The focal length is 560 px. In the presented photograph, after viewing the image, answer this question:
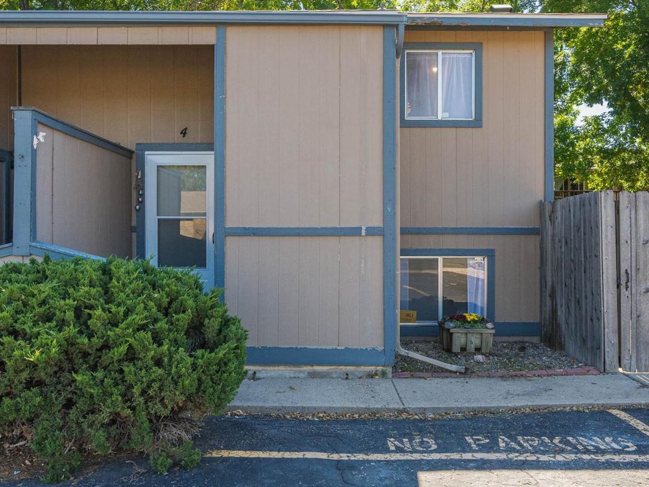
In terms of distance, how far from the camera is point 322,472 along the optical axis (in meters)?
3.90

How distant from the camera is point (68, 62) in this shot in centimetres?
735

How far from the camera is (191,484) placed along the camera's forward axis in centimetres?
366

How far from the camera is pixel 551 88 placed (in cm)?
843

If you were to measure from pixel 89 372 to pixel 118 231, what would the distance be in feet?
11.9

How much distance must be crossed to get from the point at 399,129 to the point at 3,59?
17.3ft

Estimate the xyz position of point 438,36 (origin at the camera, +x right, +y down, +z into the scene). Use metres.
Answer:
(1.62, -3.00, 8.12)

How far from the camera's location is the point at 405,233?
8191 mm

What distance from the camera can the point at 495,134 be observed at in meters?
8.23

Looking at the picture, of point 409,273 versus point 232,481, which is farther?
point 409,273

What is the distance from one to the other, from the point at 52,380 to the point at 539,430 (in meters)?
3.82

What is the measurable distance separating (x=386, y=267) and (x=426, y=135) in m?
2.97

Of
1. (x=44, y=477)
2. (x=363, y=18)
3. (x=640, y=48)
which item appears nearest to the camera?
(x=44, y=477)

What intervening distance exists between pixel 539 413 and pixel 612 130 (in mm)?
18950

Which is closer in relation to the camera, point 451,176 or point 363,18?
point 363,18

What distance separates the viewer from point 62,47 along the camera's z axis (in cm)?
737

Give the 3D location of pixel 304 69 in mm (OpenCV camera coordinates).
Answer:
(-231, -1862, 5947)

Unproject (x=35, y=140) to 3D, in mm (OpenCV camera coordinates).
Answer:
(-2664, -946, 5006)

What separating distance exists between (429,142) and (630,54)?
49.5ft

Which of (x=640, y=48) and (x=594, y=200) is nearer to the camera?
(x=594, y=200)

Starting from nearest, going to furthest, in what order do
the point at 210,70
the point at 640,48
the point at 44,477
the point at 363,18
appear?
the point at 44,477, the point at 363,18, the point at 210,70, the point at 640,48

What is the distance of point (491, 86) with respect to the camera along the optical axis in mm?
8189

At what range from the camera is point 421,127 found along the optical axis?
816cm
